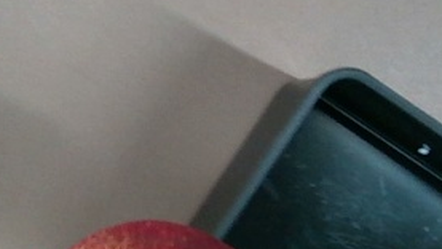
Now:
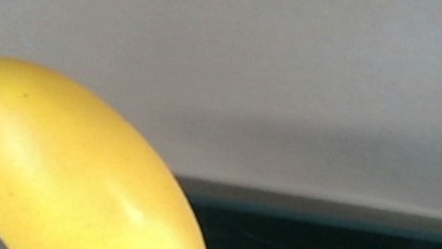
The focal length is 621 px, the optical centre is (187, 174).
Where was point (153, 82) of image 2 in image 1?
[410, 20]
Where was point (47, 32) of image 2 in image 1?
out of view
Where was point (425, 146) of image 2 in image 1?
out of view
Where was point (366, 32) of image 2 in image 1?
out of view
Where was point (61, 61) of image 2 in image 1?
out of view
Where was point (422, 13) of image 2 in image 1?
out of view
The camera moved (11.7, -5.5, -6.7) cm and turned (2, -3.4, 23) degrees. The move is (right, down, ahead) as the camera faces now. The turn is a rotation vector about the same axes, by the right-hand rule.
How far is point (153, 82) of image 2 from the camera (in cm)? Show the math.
Same point in image 1: (410, 20)
Lens distortion: small
With the camera's turn undone = (410, 20) rotated by (-2, 3.4, -23) degrees = (374, -43)
Parallax in x = 374 - 153 = 221 px
Pixels from centre = 374 - 187 = 187 px
Depth = (focal length · move right - pixels from centre · move ahead) / parallax = (621 · 11.7 - 187 · (-6.7)) / 221 = (7265.7 - (-1252.9)) / 221 = 8518.6 / 221 = 38.5 cm
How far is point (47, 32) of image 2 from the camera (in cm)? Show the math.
Same point in image 1: out of view, so can't triangulate
Estimated depth ≈ 37.6 cm
